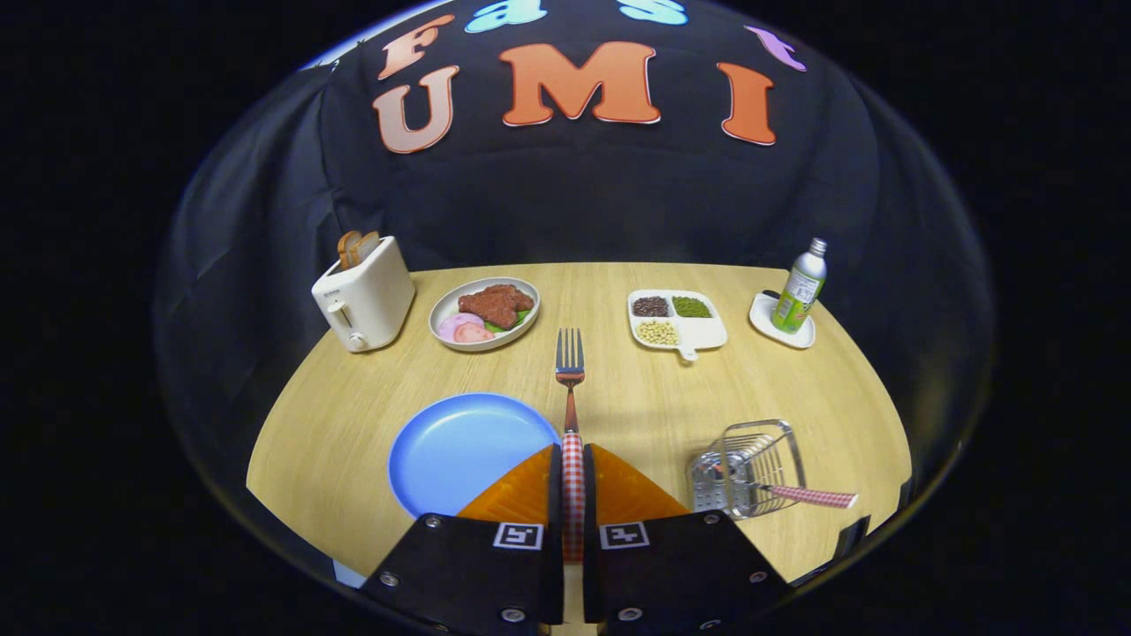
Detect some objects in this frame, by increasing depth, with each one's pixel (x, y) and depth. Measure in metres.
- metal wire basket: [737, 481]; 0.234 m
- blue plate: [454, 449]; 0.288 m
- green bottle: [808, 272]; 0.325 m
- white toaster: [367, 304]; 0.381 m
- white divided plate: [694, 335]; 0.414 m
- toast slice: [368, 243]; 0.417 m
- white divided plate: [763, 305]; 0.476 m
- brown cooked meat: [499, 305]; 0.481 m
- white divided plate: [447, 306]; 0.513 m

